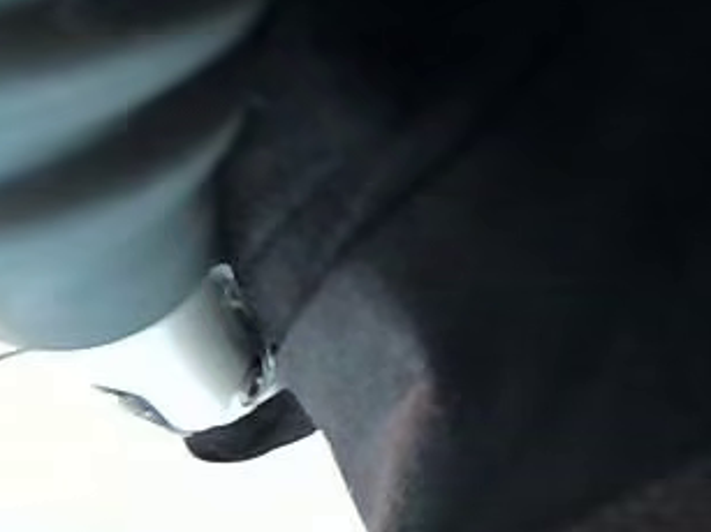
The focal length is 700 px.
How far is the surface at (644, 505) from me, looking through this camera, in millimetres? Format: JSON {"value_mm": 81}
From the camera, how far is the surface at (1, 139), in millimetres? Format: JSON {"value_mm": 88}
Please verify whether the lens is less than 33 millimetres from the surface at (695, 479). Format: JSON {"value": false}
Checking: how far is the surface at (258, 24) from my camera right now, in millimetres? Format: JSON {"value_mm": 97}
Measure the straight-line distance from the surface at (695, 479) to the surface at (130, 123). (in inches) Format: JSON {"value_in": 3.2}
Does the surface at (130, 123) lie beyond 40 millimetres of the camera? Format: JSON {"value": true}
